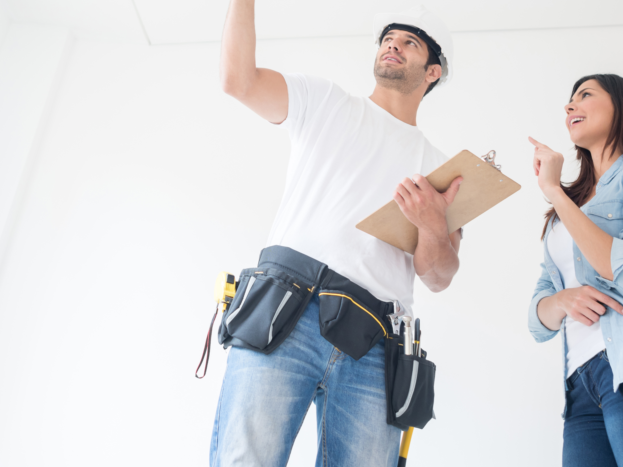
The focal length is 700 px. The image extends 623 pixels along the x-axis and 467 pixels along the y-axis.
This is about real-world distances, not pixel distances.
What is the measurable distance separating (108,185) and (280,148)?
0.75 meters

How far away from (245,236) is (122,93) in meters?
0.94

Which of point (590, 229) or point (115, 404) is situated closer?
point (590, 229)

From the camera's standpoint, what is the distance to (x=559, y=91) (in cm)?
276

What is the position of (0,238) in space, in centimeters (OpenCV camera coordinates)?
(-127, 3, 273)

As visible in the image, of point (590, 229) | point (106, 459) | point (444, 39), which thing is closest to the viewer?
point (590, 229)

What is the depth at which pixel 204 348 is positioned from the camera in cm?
172

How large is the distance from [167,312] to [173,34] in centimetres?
130

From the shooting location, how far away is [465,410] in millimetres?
2377

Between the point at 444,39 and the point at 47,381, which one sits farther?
the point at 47,381

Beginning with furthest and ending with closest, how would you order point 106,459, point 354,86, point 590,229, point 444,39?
point 354,86, point 106,459, point 444,39, point 590,229

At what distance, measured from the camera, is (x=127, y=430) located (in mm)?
2487

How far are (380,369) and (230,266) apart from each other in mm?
1418

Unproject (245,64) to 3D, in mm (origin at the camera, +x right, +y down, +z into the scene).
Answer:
(-128, -330, 1338)

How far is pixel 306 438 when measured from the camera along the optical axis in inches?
95.4

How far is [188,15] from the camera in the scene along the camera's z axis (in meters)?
2.98

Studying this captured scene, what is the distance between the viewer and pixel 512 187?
4.27 ft

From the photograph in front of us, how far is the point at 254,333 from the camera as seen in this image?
1.23 m

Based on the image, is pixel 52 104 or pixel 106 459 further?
pixel 52 104

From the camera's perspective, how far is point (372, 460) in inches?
50.7

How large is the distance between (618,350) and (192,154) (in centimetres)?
189

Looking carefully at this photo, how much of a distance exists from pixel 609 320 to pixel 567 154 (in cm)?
128

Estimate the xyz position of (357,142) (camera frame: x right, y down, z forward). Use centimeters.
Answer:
(10, -20, 151)
